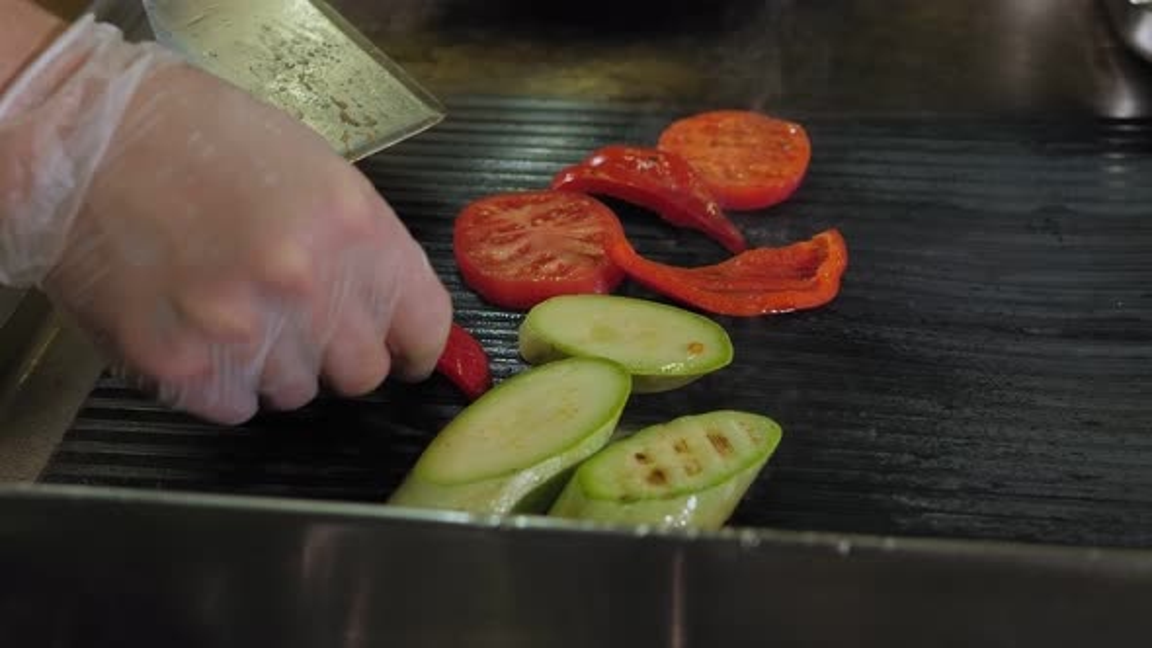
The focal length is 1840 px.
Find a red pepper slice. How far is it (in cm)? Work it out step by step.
Position in the image: (748, 278)
Edge pixels: (631, 278), (842, 274)
Size in pixels = sqrt((842 - 631)^2 + (278 - 274)^2) = 211 px
True size ≈ 8.6 cm
Depth = focal length * true size / size in pixels = 1840 * 8.6 / 211 = 75.0 cm
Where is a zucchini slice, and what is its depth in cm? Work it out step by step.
Position in the image: (520, 440)
Edge pixels: (393, 504), (627, 375)
Size in pixels = sqrt((627 - 393)^2 + (504 - 375)^2) = 267 px
True size ≈ 9.4 cm
Depth = focal length * true size / size in pixels = 1840 * 9.4 / 267 = 64.8 cm
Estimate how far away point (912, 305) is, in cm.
74.6
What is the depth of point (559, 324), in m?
0.708
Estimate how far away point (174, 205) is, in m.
0.585
